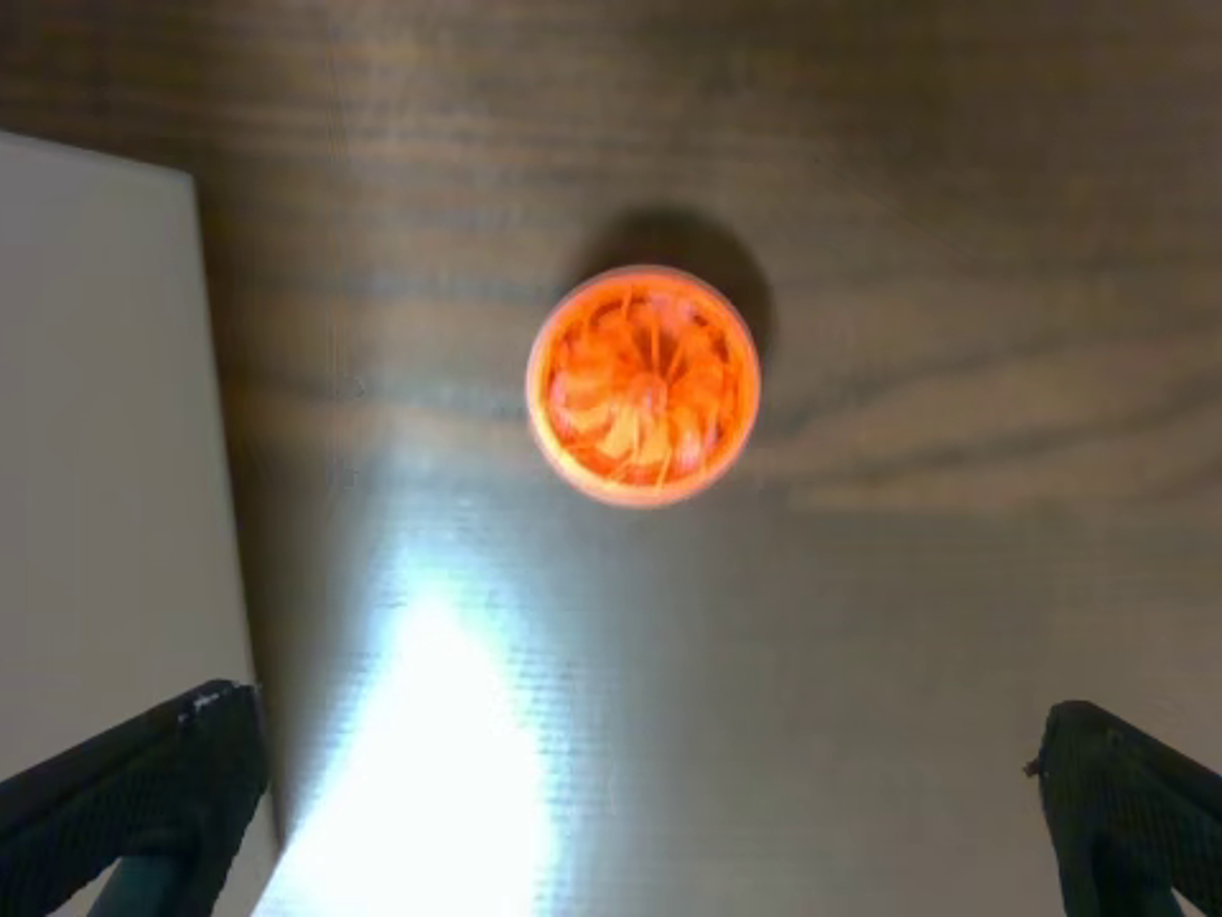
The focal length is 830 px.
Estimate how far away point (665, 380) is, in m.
0.18
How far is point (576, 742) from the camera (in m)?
0.23
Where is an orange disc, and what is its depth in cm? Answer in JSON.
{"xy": [642, 365], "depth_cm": 18.1}
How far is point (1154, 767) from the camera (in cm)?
7.6
